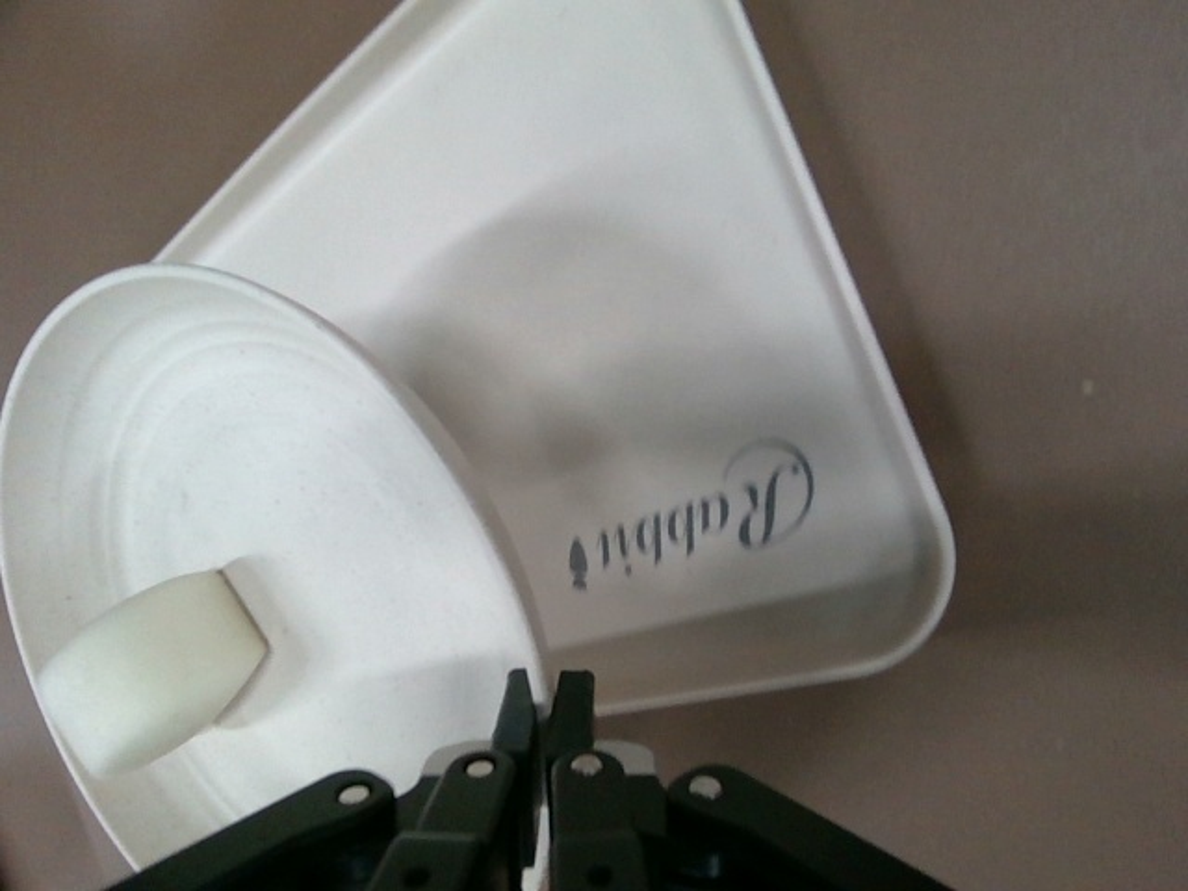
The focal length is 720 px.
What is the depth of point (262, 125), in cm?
26.8
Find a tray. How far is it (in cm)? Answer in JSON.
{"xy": [613, 279], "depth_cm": 20.5}
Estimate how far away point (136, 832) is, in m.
0.228
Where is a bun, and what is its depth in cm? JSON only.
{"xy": [151, 674], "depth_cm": 19.7}
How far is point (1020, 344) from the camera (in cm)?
16.2
